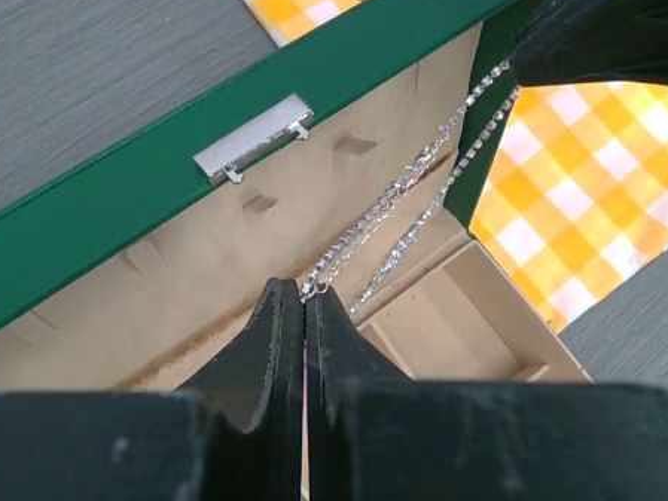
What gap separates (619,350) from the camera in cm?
38.5

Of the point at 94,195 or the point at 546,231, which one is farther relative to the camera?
the point at 546,231

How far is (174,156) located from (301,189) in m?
0.070

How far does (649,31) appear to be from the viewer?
0.458 ft

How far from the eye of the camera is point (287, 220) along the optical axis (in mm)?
224

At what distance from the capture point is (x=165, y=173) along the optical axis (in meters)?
0.146

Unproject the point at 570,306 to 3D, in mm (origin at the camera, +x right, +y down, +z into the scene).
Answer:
(152, 36, 381)

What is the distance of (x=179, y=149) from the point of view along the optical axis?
150mm

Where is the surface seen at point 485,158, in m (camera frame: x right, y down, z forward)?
(0.072, -0.044, 0.276)

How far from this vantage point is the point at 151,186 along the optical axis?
0.144m

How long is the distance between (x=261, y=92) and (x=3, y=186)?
27.3 cm

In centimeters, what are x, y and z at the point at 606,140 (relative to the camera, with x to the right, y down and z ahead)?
(19.6, -7.9, 42.1)

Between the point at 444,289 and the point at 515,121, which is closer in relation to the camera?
the point at 444,289

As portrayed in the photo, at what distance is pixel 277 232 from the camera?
226 mm

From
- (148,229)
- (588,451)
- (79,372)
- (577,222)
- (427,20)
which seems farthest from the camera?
(577,222)

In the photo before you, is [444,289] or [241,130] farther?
[444,289]

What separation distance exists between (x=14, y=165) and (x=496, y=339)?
32.3 cm

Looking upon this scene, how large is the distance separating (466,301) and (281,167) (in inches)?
8.44

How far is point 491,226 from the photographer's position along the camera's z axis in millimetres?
390

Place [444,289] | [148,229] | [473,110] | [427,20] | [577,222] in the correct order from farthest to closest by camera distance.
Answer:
[577,222] → [444,289] → [473,110] → [427,20] → [148,229]

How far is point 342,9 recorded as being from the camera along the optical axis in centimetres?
42.1

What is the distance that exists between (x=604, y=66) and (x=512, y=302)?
194 mm

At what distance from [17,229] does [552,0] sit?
0.488 ft
